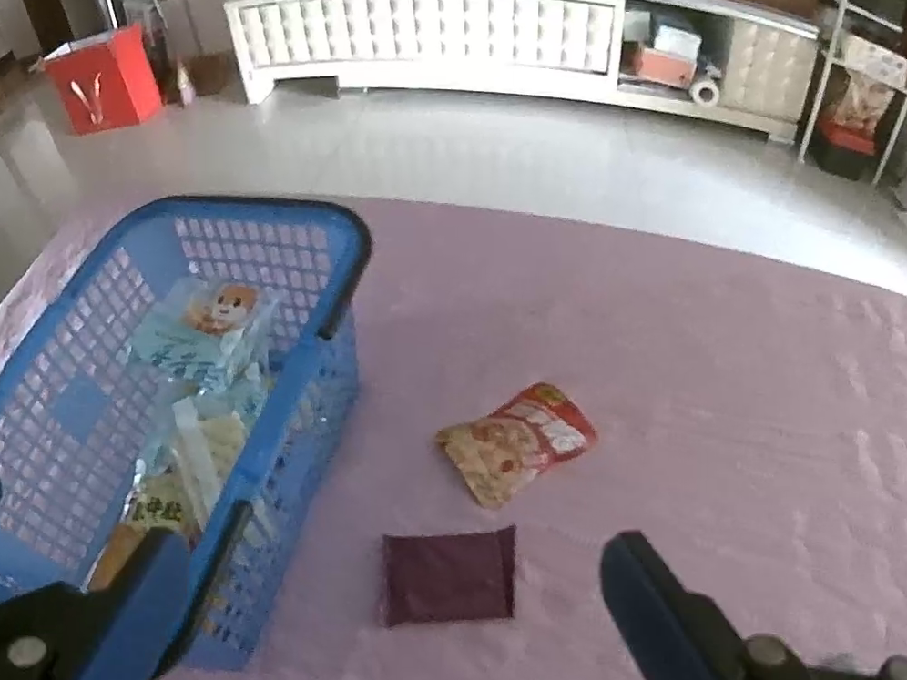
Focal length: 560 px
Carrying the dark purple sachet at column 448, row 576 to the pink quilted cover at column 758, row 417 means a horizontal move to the right in the frame.
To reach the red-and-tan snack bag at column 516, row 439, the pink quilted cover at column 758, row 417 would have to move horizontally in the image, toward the left.
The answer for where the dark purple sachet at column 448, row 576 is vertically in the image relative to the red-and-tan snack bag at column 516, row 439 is down.
